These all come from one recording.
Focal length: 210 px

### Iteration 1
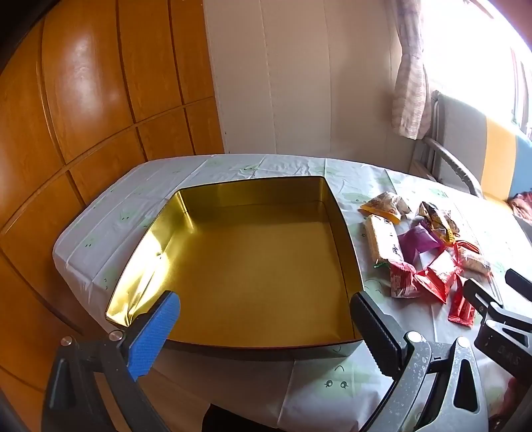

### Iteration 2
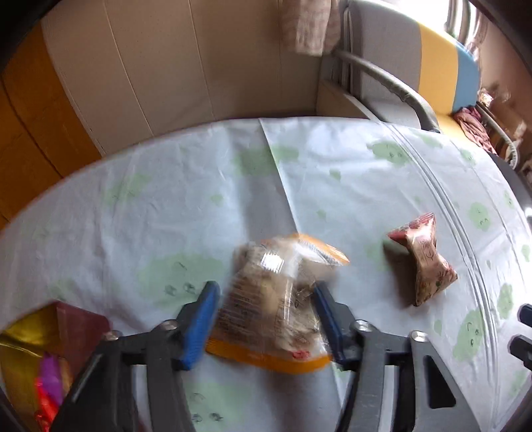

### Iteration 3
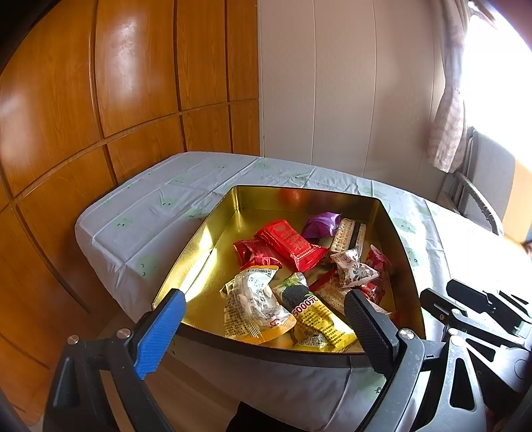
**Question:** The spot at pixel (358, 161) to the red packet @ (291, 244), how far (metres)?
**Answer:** 1.240 metres.

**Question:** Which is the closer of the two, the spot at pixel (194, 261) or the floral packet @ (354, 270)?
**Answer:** The floral packet @ (354, 270).

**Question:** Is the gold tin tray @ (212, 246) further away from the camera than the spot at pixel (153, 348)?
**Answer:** Yes.

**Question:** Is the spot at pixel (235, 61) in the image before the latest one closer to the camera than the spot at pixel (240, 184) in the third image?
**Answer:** No.

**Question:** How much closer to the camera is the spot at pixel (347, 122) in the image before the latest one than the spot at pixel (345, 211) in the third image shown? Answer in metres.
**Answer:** 0.125 metres.

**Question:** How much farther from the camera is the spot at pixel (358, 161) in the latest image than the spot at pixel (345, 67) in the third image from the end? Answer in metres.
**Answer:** 0.377 metres.

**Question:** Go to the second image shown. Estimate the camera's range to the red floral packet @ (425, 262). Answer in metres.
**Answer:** 0.108 metres.

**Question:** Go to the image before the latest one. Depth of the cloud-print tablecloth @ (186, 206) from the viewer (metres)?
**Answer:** 0.166 metres.

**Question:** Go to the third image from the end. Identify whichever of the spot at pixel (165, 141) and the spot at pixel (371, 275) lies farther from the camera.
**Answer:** The spot at pixel (165, 141).

